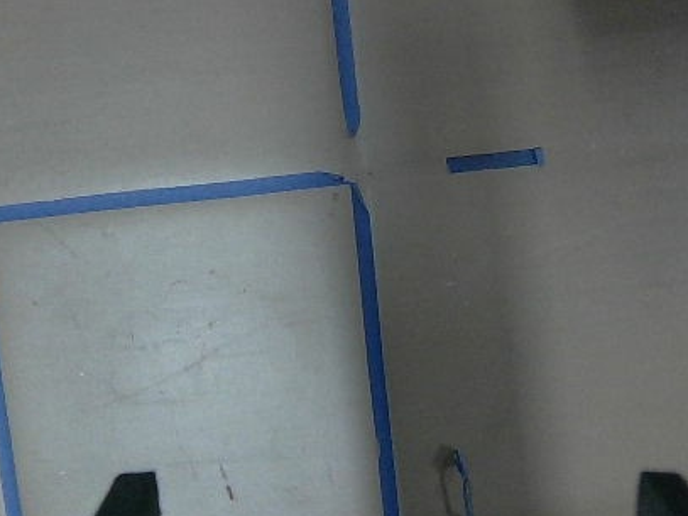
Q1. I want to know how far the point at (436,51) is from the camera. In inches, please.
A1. 18.6 inches

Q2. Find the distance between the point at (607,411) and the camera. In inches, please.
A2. 20.2 inches

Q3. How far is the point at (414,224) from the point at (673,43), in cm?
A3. 19.4 centimeters

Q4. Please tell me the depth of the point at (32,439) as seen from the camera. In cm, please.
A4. 50.6 centimeters

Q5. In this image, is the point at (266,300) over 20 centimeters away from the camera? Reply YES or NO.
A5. YES

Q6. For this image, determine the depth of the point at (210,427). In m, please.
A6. 0.508 meters

